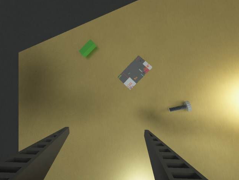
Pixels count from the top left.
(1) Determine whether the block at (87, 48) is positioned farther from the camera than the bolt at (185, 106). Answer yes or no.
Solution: Yes.
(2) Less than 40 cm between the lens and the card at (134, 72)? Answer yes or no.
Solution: Yes.
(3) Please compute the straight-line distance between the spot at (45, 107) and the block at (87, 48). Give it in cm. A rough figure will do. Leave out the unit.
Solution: 26
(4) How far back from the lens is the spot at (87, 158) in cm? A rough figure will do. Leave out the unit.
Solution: 32
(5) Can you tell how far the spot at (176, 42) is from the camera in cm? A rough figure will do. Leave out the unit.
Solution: 28
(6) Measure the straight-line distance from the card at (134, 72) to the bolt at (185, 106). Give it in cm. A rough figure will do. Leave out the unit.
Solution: 15
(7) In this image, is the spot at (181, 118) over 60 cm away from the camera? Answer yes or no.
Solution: No.
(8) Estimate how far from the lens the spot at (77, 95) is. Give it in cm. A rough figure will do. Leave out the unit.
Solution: 36
